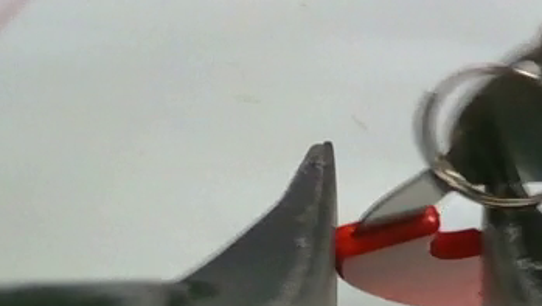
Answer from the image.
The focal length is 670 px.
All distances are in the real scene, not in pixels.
1. How far from pixel x=423, y=36 is pixel x=521, y=288? Tell me briefly.
Estimated: 608 mm.
2. How long would a straight line from pixel x=17, y=173 to pixel x=331, y=191 be? Tell me briefly.
Approximately 578 mm.
3. Which is closer: pixel x=236, y=38, pixel x=521, y=288? Tell me briefly.
Pixel x=521, y=288 is the nearer one.
